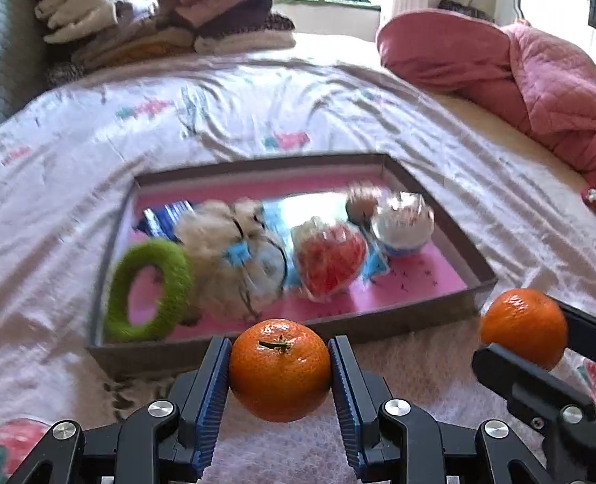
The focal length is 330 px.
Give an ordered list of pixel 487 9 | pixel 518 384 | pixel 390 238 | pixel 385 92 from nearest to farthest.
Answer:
pixel 518 384 → pixel 390 238 → pixel 385 92 → pixel 487 9

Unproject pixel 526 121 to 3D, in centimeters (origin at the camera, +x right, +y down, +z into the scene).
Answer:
(55.3, -29.7, 62.5)

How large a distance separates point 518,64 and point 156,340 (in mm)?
976

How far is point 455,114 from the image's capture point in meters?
0.644

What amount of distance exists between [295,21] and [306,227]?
285.5cm

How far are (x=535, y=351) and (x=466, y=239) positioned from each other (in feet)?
0.611

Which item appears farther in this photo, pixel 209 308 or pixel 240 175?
pixel 240 175

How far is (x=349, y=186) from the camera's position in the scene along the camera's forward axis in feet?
1.231

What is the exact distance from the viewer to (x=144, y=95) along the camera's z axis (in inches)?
23.97

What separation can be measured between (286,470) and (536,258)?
1.022 ft

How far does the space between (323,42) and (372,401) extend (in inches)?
58.39

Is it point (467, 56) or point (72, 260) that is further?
point (467, 56)

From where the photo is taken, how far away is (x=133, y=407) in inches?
6.80

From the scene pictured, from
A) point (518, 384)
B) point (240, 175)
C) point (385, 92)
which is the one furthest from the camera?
point (385, 92)

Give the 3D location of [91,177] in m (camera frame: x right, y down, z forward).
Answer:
(-0.271, -0.090, 0.372)

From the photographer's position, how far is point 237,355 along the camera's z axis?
0.351 feet

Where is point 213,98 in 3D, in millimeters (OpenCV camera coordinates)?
(-160, -278, 582)

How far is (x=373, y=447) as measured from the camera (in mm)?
68

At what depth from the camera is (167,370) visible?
0.636 ft

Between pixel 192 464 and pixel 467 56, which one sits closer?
pixel 192 464

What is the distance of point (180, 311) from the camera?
0.625 feet

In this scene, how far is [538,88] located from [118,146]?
851mm

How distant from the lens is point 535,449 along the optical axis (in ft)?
0.495
